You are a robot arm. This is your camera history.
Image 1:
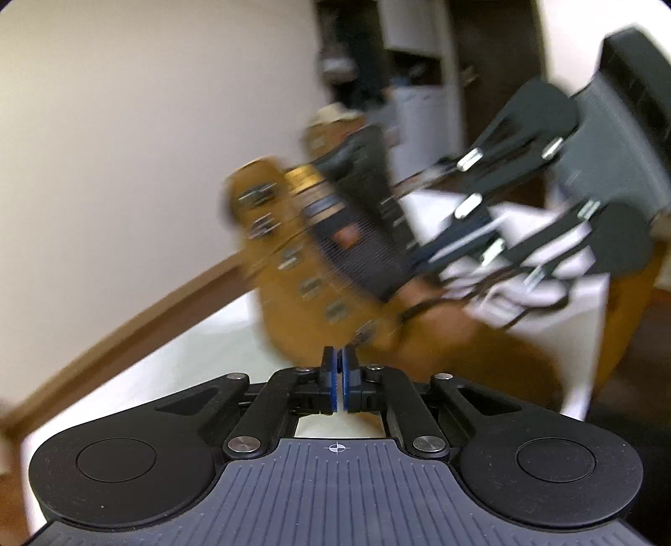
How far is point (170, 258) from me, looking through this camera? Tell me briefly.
Its depth is about 5.4 feet.

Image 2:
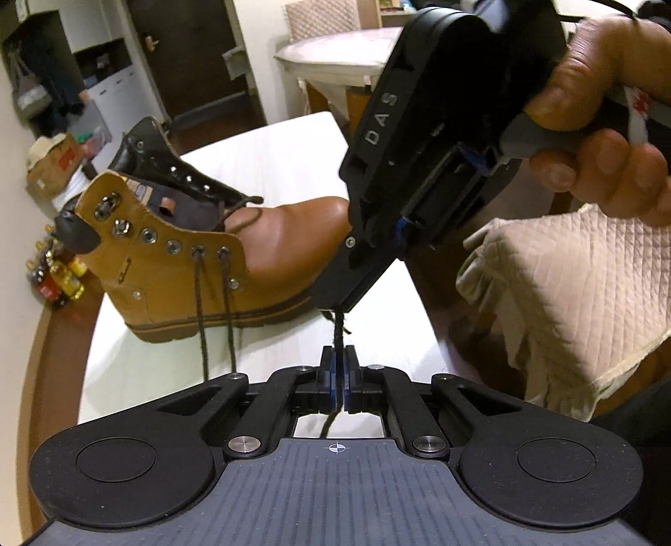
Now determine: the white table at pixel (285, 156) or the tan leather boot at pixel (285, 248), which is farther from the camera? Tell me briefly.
I think the white table.

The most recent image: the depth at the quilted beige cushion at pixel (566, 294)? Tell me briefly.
Somewhere near 1.7 feet.

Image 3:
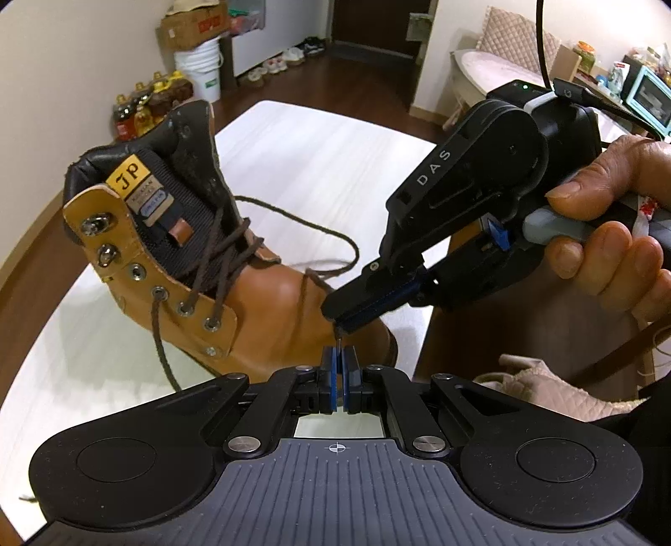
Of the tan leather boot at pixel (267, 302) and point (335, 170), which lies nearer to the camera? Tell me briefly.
The tan leather boot at pixel (267, 302), it seems.

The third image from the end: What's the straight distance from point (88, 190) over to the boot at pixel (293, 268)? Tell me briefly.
5.3 feet or so.

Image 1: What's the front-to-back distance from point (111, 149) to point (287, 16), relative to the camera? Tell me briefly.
1.5 feet farther.

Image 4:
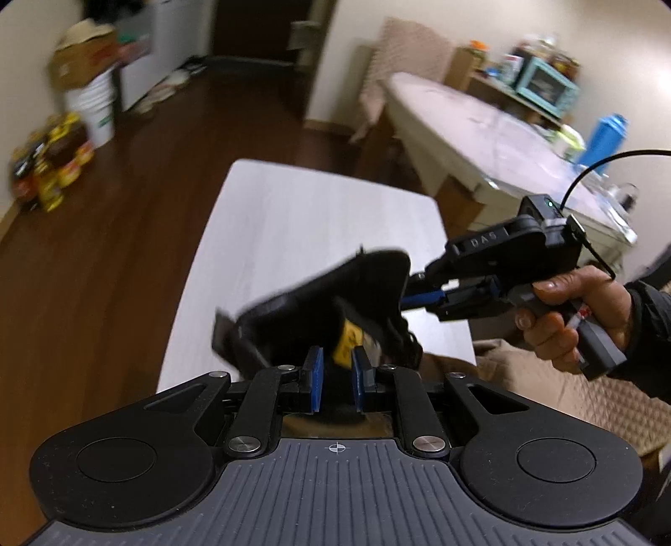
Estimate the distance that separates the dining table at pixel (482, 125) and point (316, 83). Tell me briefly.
Straight line: 4.5 feet.

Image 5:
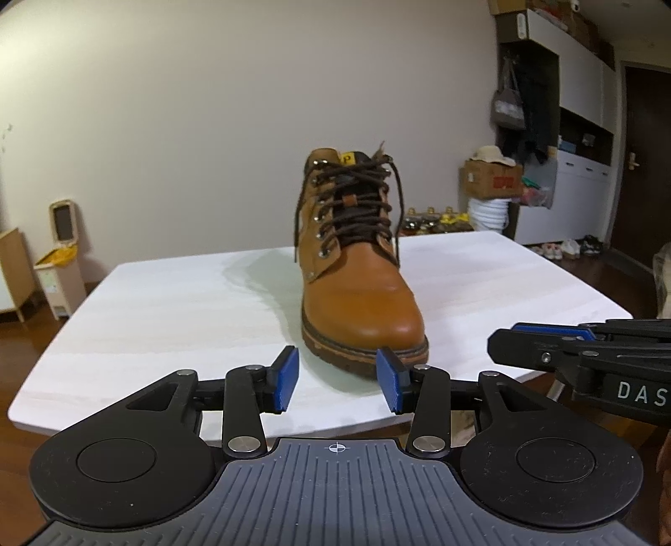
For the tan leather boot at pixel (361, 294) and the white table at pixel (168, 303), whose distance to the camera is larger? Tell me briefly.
The white table is the farther one.

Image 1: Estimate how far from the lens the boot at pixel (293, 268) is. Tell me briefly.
Its depth is about 0.6 feet.

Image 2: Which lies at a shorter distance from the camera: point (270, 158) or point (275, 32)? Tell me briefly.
Point (270, 158) is closer to the camera.

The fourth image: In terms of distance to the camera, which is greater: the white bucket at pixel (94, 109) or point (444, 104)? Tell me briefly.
The white bucket at pixel (94, 109) is more distant.

